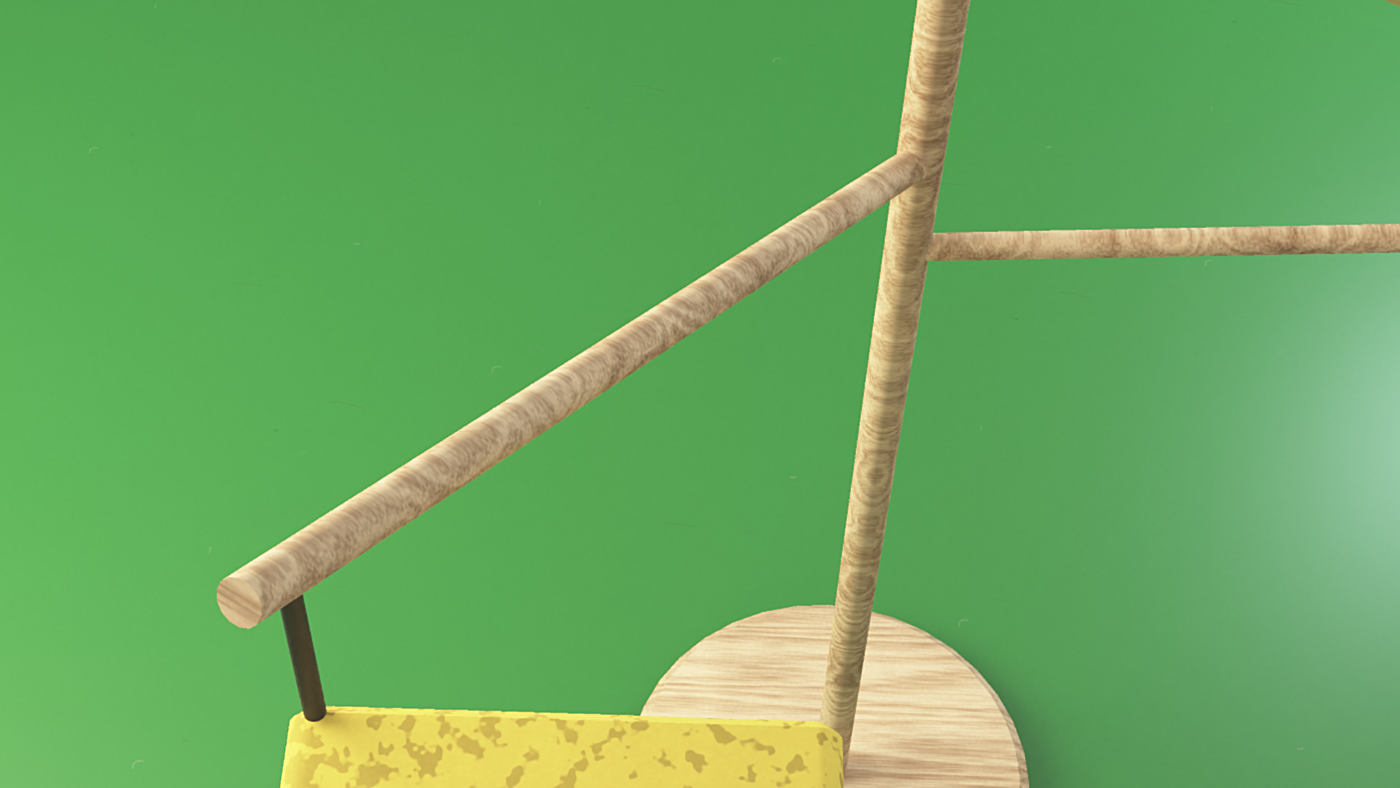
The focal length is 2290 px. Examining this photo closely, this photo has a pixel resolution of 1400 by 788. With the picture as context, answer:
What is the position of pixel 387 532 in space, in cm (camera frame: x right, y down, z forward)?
(-4.0, 1.8, 29.1)

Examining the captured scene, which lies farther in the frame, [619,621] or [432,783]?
[619,621]

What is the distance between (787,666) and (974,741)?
0.188 feet

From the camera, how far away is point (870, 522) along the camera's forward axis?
0.532 metres

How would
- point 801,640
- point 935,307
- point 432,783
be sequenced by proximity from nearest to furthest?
point 432,783 < point 801,640 < point 935,307

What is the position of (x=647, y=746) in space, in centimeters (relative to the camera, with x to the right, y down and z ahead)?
(-0.7, 4.7, 30.2)

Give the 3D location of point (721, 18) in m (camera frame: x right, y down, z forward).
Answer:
(0.008, -0.138, 0.841)

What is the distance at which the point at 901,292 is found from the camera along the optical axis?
467mm

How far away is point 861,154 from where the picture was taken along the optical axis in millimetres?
801

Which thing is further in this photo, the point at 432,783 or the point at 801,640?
the point at 801,640

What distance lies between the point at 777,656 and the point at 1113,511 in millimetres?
124

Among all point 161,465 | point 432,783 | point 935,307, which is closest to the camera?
point 432,783

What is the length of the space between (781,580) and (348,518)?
1.359 feet

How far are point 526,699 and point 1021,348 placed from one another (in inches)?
8.09

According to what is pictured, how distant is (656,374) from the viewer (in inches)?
29.07

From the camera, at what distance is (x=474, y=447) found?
0.307 meters

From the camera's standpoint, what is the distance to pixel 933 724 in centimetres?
64.7

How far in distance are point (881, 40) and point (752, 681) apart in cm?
28.4

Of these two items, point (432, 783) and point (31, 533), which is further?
point (31, 533)

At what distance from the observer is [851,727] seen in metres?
0.613

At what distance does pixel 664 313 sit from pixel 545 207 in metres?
0.434

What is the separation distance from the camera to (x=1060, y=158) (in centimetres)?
80.2

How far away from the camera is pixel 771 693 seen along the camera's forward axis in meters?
0.651
